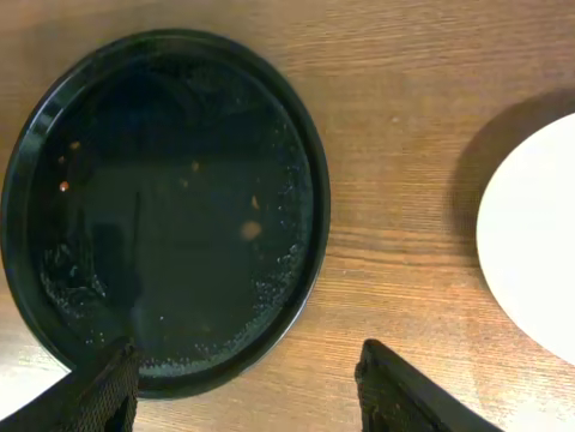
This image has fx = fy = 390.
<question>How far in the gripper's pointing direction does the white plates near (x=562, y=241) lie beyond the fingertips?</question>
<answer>Approx. 7.4 inches.</answer>
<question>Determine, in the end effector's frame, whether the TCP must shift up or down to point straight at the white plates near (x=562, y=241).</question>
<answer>Down.</answer>
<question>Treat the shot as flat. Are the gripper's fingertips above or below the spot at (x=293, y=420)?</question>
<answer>Above.</answer>
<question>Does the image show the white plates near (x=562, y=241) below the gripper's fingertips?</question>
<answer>No.</answer>
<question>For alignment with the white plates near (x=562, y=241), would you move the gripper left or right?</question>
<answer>Right.</answer>
